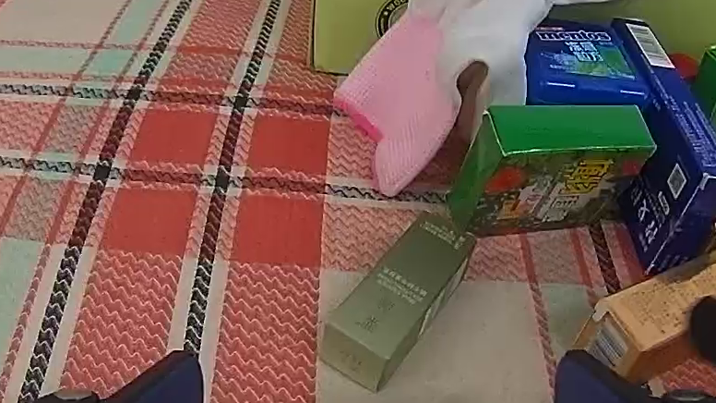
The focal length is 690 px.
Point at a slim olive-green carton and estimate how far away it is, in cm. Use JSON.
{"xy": [391, 307], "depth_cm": 21.0}
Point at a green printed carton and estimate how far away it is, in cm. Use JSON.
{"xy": [548, 169], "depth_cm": 23.0}
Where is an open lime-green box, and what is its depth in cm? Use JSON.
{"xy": [710, 1], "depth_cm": 29.3}
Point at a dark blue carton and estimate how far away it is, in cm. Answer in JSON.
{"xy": [678, 159], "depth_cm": 23.9}
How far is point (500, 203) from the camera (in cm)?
24.5
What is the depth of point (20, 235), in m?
0.235
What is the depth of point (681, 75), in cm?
26.9
